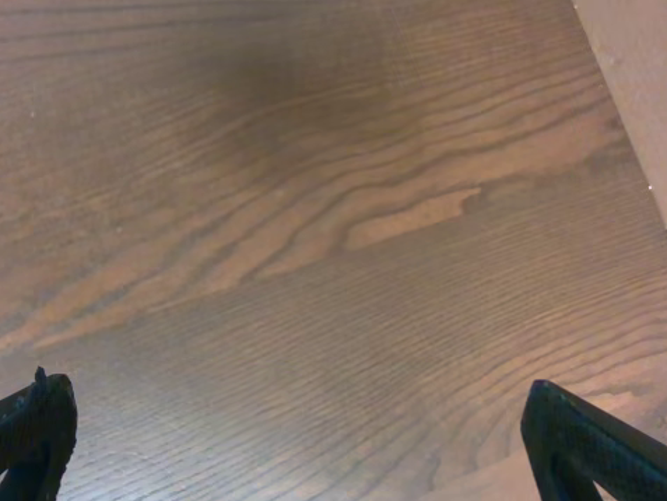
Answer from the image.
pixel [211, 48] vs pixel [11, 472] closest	Pixel [11, 472]
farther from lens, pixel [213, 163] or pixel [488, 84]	Pixel [488, 84]
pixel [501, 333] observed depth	14 inches
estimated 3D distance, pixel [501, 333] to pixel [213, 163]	10 inches
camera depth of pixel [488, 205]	15 inches
